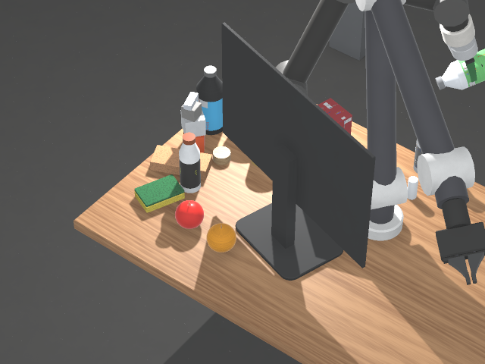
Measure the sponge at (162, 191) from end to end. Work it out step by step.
Actual size: about 10.4 cm
Edge pixels: (138, 201), (179, 185)
Apparent size = sqrt((179 - 138)^2 + (201 - 185)^2) = 44 px
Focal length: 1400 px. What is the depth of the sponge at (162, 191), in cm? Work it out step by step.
Depth = focal length * actual size / apparent size = 1400 * 10.4 / 44 = 330.9 cm
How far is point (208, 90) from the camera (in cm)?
336.2
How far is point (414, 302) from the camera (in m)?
3.067
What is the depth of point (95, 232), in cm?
321.8
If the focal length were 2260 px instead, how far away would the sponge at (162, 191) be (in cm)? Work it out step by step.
Depth = focal length * actual size / apparent size = 2260 * 10.4 / 44 = 534.2 cm
